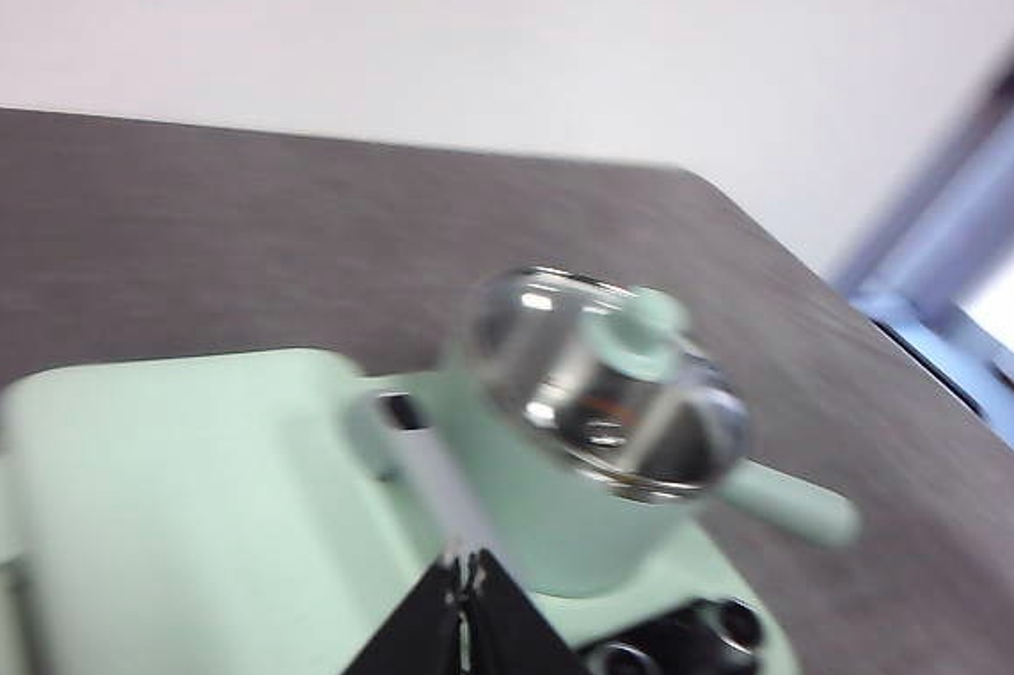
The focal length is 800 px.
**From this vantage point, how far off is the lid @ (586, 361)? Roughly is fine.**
About 15 in

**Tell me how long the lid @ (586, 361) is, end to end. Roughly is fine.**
About 6 in

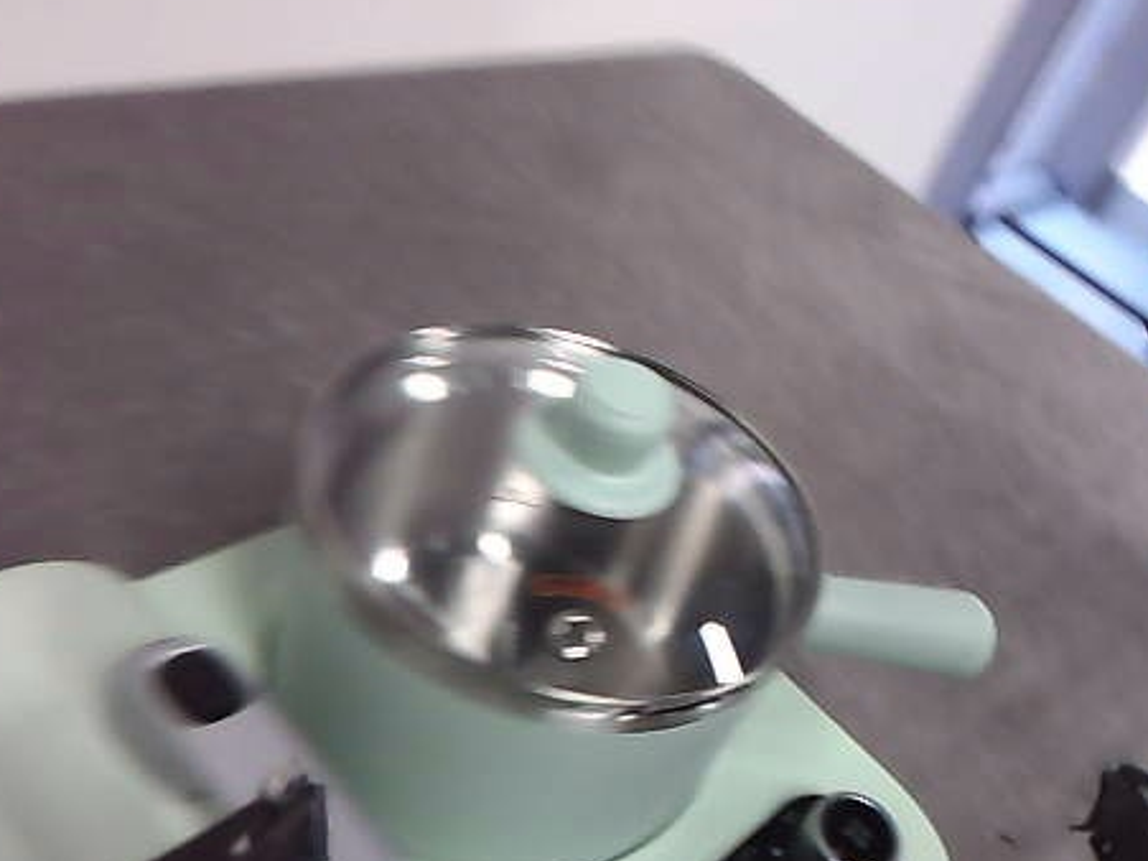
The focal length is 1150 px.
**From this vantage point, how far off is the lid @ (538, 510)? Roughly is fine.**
About 13 in

